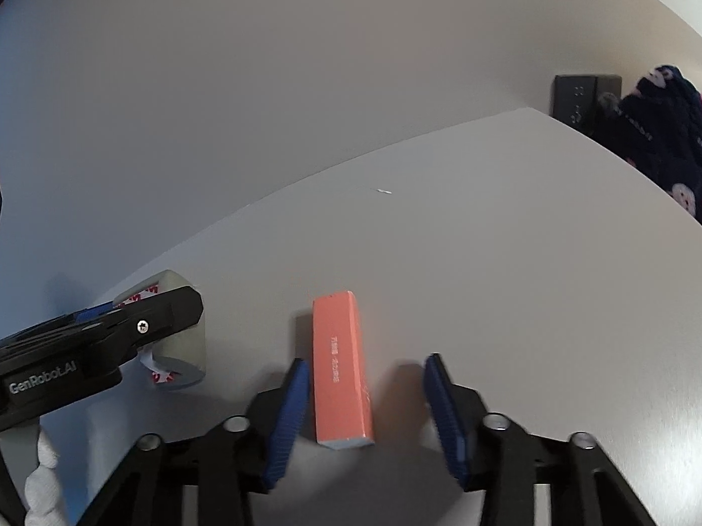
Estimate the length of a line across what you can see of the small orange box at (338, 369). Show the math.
True span ~ 2.1 cm
Edges: (312, 372), (364, 368)
Span in pixels = sqrt((364 - 312)**2 + (372 - 368)**2) = 52 px
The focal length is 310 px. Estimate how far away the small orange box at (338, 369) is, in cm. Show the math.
Distance from the camera = focal length * true span / span in pixels = 310 * 2.1 / 52 = 12.5 cm
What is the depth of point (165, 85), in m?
0.15
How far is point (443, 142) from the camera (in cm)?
23.9
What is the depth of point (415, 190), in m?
0.20
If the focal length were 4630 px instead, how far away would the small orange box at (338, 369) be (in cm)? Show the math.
Distance from the camera = focal length * true span / span in pixels = 4630 * 2.1 / 52 = 187.0 cm
